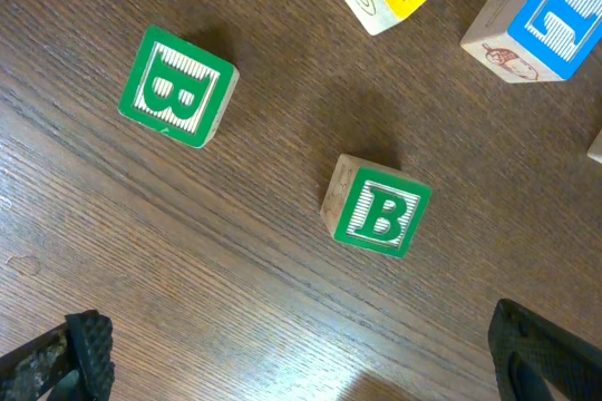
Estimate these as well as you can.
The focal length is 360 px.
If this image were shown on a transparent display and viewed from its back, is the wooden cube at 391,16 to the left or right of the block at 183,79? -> left
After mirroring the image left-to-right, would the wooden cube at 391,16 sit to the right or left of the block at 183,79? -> left
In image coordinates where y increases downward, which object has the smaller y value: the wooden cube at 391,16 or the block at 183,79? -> the wooden cube
